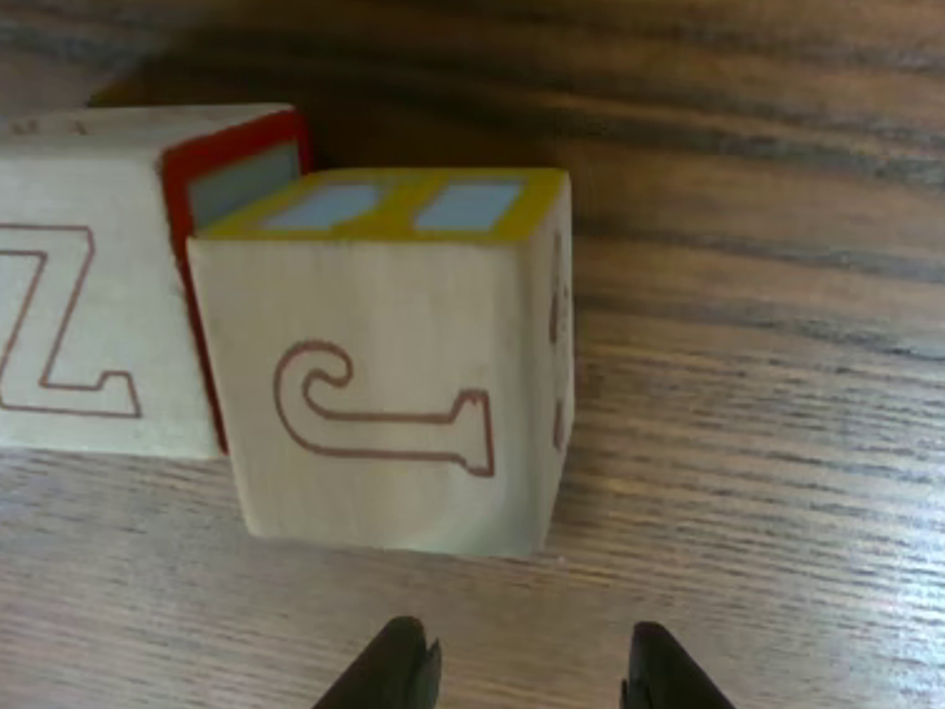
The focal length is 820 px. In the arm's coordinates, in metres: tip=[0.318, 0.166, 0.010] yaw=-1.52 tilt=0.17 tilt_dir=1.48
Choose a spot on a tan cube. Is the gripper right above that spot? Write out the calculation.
Tan cube: pixel (387, 279)
Where the gripper would land: (544, 561)
Gap right in the picture ≈ -0.008 m
Gap up in the picture ≈ 0.049 m
Picture right, in the arm's axes = (cos(yaw), sin(yaw)) = (cos(-1.52), sin(-1.52)) = (0.051, -0.999)
Picture up, in the arm's axes = (-sin(yaw), cos(yaw)) = (0.999, 0.051)
Move = gap right * picture right + gap up * picture up = -0.008 * (0.051, -0.999) + 0.049 * (0.999, 0.051) = (0.049, 0.010) m
Target = tip + move = (0.318, 0.166) + (0.049, 0.010) = (0.367, 0.176) m
Length of the move = sqrt(0.049^2 + 0.010^2) = 0.050 m
Lined up (within 0.02 m)? 0.050 >= 0.02, so no
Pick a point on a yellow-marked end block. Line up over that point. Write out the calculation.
Yellow-marked end block: pixel (354, 204)
Where the gripper would land: (544, 561)
Gap right in the picture ≈ -0.016 m
Gap up in the picture ≈ 0.053 m
Picture right, in the arm's axes = (cos(yaw), sin(yaw)) = (cos(-1.52), sin(-1.52)) = (0.051, -0.999)
Picture up, in the arm's axes = (-sin(yaw), cos(yaw)) = (0.999, 0.051)
Move = gap right * picture right + gap up * picture up = -0.016 * (0.051, -0.999) + 0.053 * (0.999, 0.051) = (0.052, 0.019) m
Target = tip + move = (0.318, 0.166) + (0.052, 0.019) = (0.370, 0.185) m
Length of the move = sqrt(0.052^2 + 0.019^2) = 0.055 m
Lined up before the move (within 0.02 m)? 0.055 >= 0.02, so no
